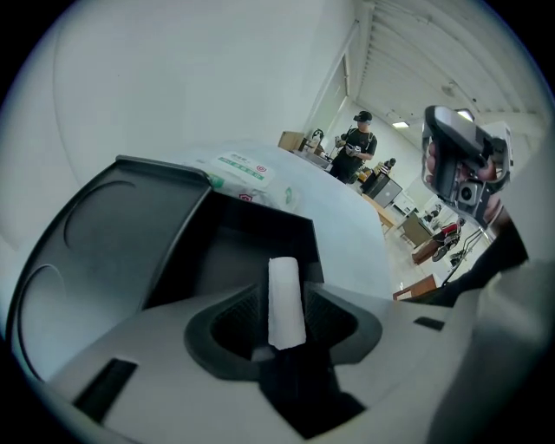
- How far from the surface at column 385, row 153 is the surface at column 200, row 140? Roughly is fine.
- About 524 cm
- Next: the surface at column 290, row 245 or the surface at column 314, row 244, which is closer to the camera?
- The surface at column 314, row 244
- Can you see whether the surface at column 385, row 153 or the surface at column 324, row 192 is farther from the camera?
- The surface at column 385, row 153
